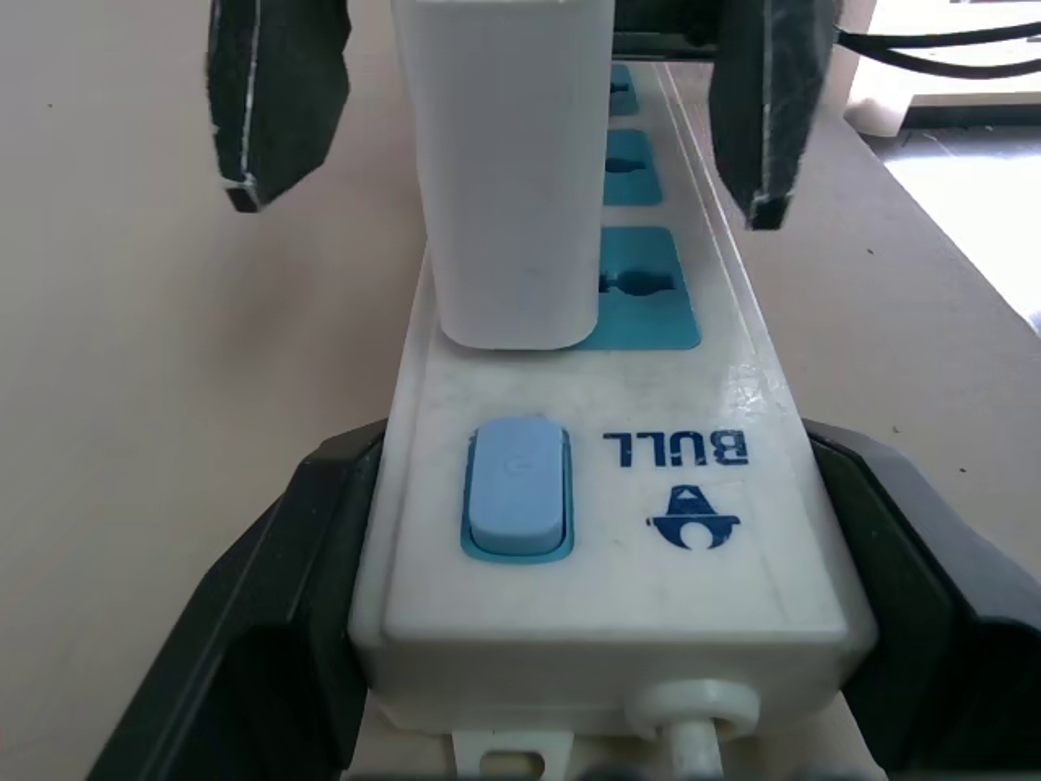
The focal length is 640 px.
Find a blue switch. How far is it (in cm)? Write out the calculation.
Pixel: (519, 484)
Endpoints: (466, 489), (571, 489)
Apparent span = 571 - 466 = 105 px
Actual span ≈ 1.3 cm
Depth = focal length * actual span / apparent span = 640 * 1.3 / 105 = 7.9 cm
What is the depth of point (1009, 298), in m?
0.148
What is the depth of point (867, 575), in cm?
7.0
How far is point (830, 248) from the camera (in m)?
0.163
